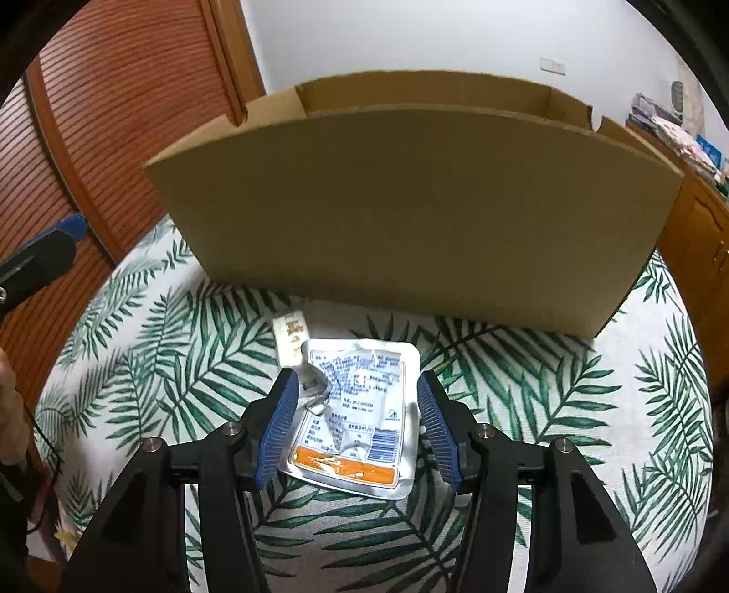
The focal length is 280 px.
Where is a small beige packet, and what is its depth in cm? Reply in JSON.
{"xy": [291, 337], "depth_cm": 16.0}
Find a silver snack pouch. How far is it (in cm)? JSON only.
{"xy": [359, 410], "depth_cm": 12.8}
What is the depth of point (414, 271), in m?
0.145
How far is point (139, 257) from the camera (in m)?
0.299
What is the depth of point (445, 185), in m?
0.099
